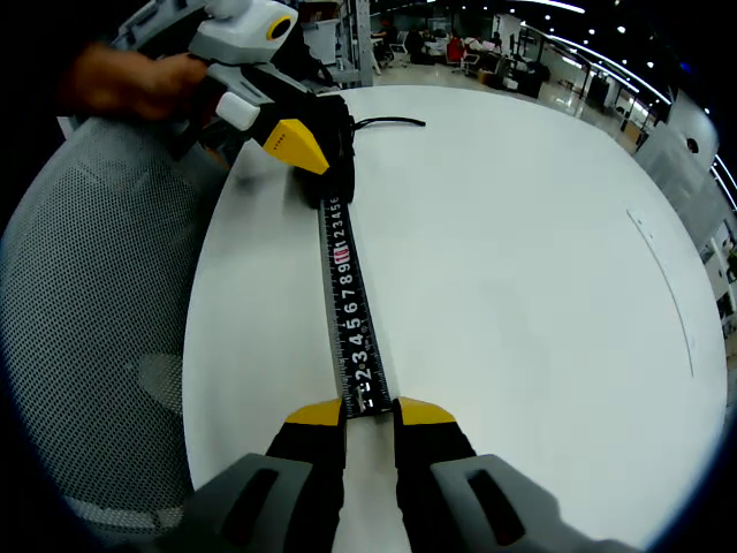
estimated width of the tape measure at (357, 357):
2.4 centimeters.
